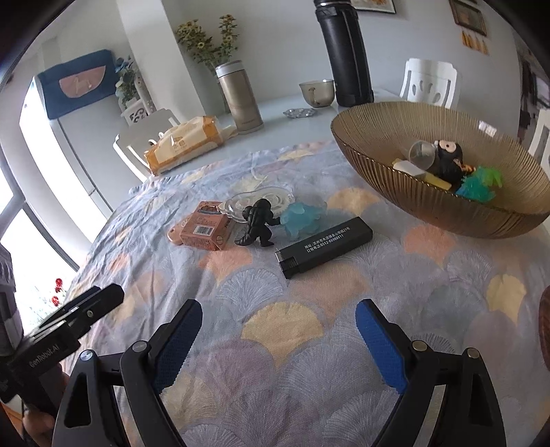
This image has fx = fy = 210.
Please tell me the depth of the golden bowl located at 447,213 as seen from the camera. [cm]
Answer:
~10.0 cm.
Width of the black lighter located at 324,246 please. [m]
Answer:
~0.025 m.
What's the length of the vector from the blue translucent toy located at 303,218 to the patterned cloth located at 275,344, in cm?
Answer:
~10.0 cm.
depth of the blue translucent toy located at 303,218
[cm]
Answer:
~17.2 cm.
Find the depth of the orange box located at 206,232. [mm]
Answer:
~202 mm.
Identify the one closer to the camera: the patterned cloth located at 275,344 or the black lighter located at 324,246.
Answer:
The patterned cloth.
